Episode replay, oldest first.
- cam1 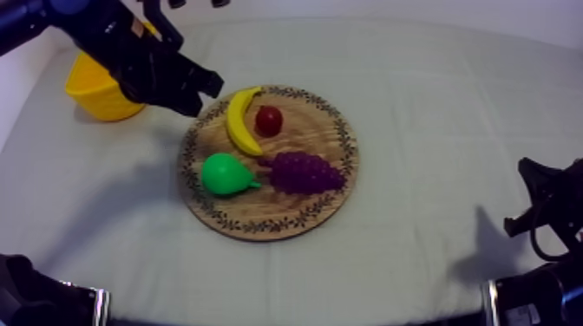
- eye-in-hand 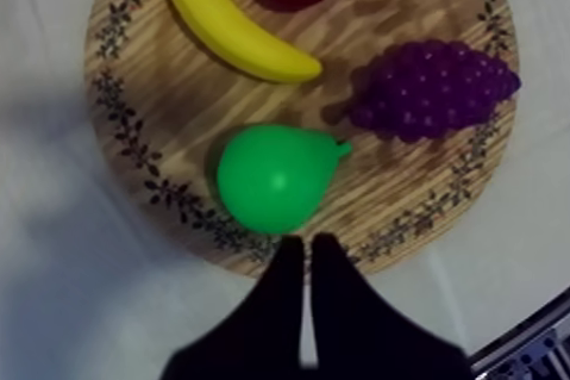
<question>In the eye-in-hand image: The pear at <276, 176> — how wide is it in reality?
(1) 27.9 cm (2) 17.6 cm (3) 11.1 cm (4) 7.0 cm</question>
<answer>4</answer>
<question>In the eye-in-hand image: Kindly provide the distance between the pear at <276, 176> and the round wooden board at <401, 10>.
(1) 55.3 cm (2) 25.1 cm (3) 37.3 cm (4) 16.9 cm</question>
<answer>4</answer>
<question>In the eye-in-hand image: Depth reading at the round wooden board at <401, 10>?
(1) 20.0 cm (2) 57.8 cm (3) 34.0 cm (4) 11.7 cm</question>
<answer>3</answer>
